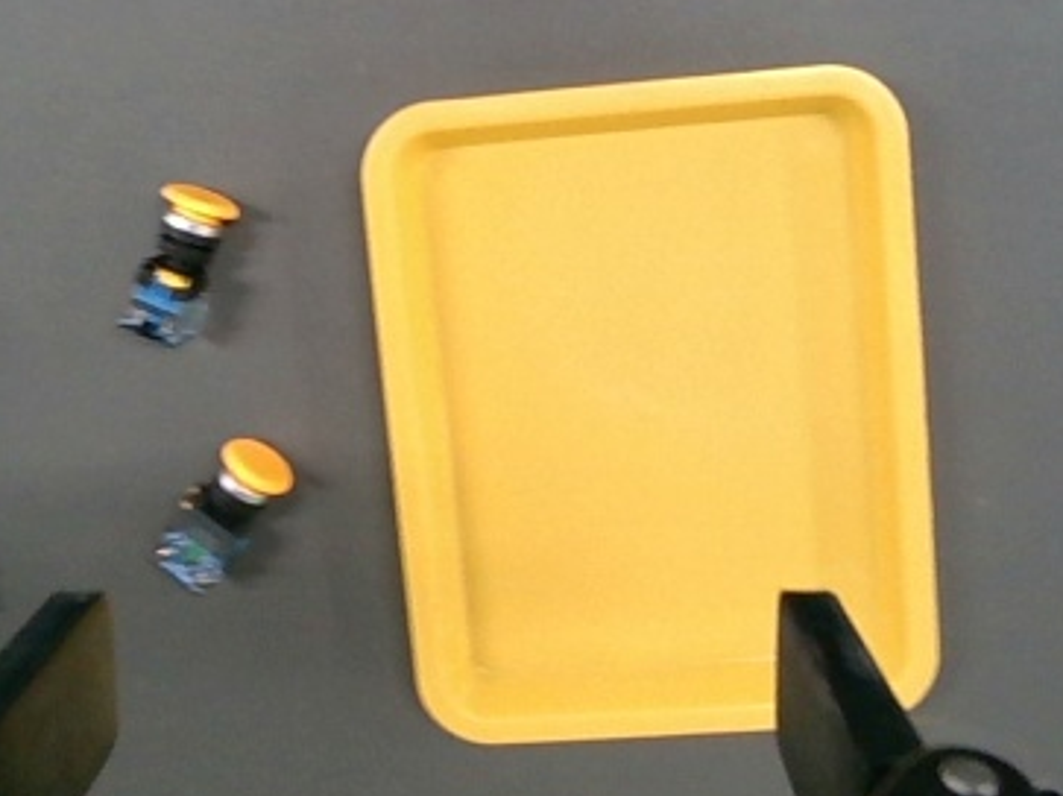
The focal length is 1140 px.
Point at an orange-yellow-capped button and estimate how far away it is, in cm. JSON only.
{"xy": [259, 463], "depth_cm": 59.3}
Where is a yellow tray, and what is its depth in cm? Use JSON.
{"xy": [648, 285], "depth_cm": 58.6}
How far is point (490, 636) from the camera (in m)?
0.611
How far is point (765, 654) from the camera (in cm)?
59.9
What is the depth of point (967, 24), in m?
0.564
